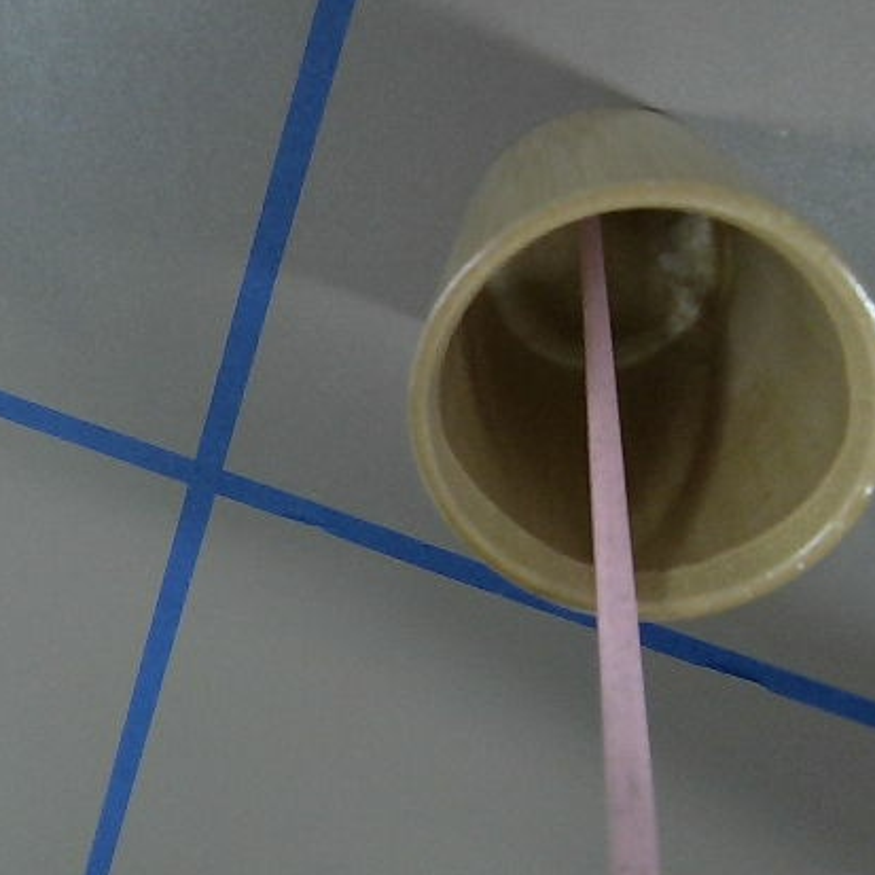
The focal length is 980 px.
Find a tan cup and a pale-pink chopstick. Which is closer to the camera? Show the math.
Tan cup: pixel (753, 356), depth ≈ 22.5 cm
Pale-pink chopstick: pixel (632, 810), depth ≈ 15.1 cm
Comparison: 15.1 < 22.5
Closer: pale-pink chopstick
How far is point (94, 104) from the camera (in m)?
0.290
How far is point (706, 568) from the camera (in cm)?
18.1
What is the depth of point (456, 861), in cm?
38.3
